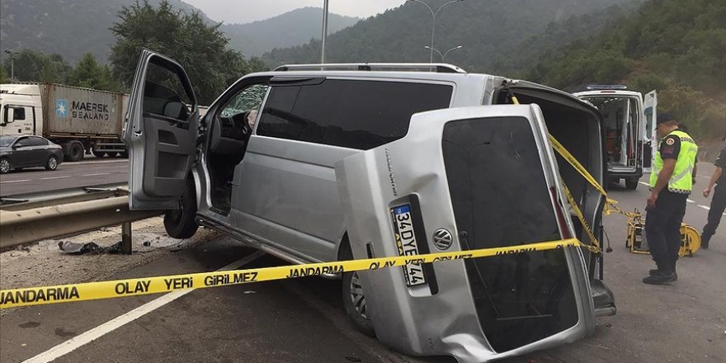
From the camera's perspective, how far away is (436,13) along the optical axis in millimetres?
35031

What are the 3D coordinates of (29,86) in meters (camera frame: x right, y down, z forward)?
(-14.45, -4.13, 21.88)

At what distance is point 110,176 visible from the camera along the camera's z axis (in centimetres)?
1725

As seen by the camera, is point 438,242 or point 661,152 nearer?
point 438,242

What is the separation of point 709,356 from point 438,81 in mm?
2786

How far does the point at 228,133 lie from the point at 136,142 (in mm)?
1410

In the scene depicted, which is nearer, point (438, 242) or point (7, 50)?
point (438, 242)

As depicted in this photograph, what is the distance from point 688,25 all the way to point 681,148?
72.7 m

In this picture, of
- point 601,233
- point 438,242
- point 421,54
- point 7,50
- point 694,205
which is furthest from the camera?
point 421,54

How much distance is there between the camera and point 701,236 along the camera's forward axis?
7.46 m

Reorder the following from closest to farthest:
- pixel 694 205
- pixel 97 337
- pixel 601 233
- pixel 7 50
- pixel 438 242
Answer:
pixel 438 242 < pixel 97 337 < pixel 601 233 < pixel 694 205 < pixel 7 50

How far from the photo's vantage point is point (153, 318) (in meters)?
3.71

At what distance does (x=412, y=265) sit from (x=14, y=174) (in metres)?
19.8

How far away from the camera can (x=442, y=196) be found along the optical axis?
265cm

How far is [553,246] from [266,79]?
3019 mm

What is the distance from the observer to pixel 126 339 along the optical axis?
3340 millimetres

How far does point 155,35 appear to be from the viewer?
127 ft

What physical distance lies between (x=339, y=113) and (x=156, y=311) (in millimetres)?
2056

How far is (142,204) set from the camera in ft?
14.4

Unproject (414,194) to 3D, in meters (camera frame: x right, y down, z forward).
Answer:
(0.28, 0.07, 2.71)

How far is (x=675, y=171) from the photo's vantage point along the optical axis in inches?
217

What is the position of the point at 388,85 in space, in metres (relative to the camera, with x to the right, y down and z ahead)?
(0.19, -0.70, 3.66)
